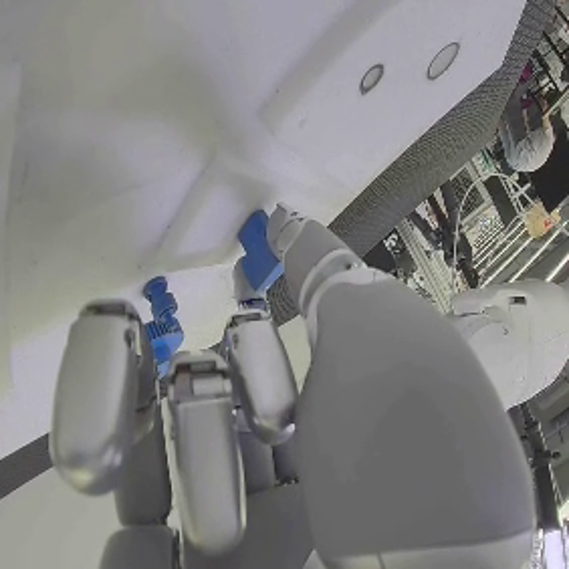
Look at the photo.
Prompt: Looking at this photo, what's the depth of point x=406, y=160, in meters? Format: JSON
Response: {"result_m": 0.252}

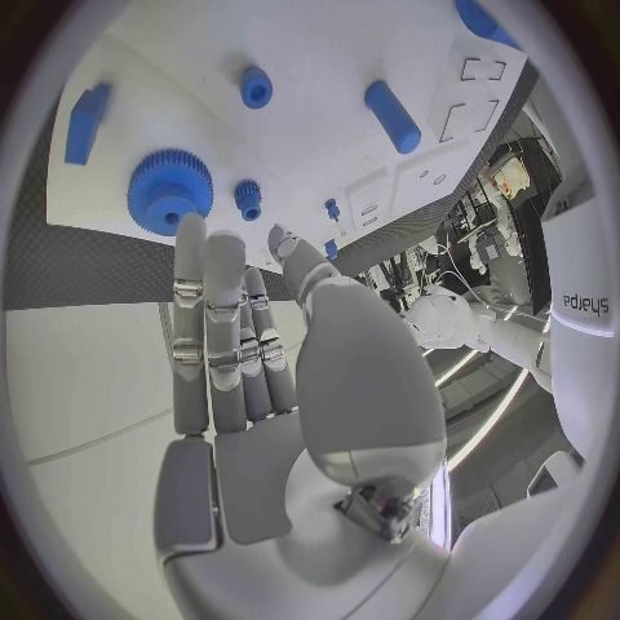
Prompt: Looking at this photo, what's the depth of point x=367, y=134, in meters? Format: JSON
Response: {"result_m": 0.111}

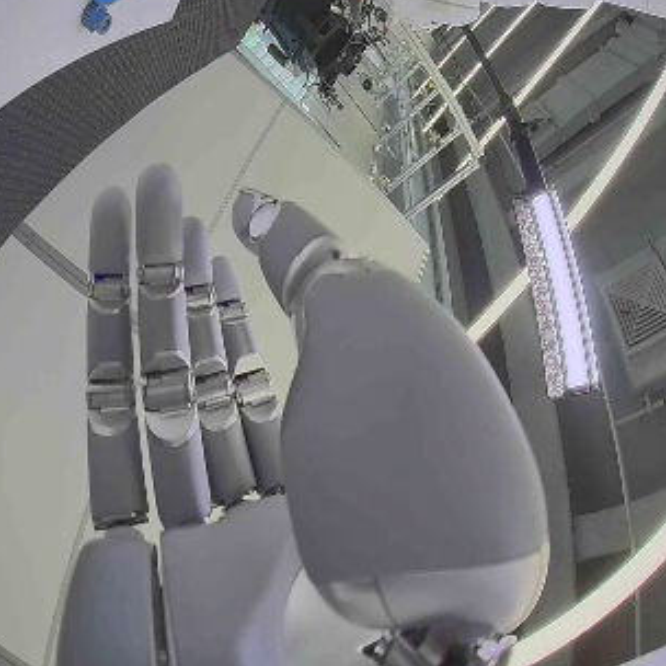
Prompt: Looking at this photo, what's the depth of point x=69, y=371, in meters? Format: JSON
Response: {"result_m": 0.832}

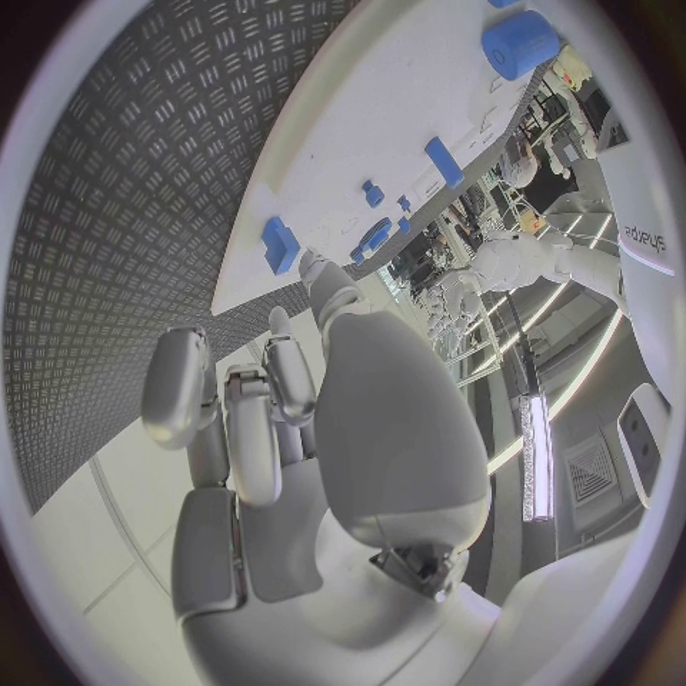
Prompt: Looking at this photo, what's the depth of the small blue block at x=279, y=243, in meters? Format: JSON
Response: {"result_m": 0.110}

